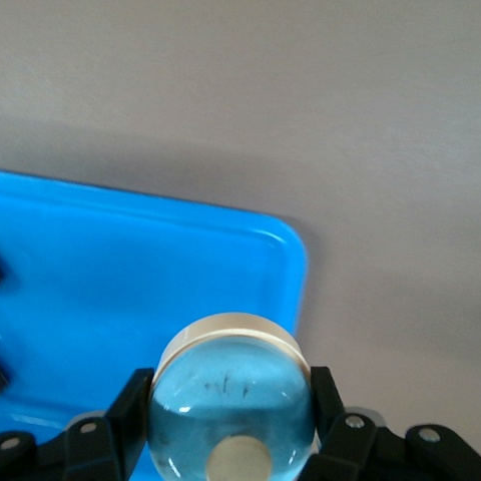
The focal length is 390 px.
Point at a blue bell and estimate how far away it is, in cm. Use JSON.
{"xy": [231, 406], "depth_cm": 12.0}
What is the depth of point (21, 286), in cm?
34.5
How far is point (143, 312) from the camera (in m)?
0.342
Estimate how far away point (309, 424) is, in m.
0.130
